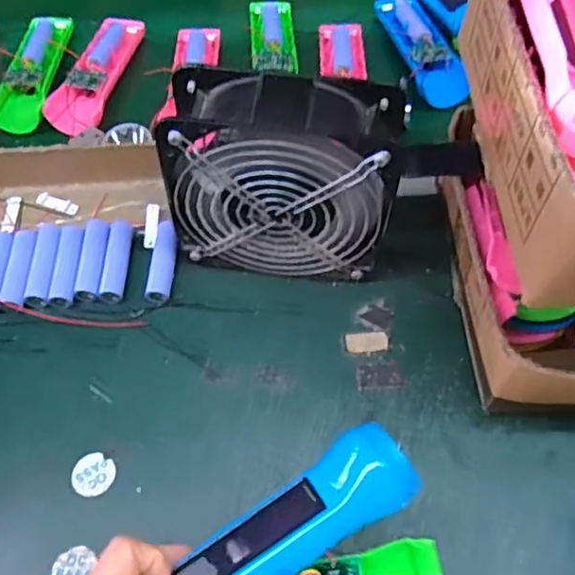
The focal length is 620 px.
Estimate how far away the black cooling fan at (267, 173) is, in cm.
43.0
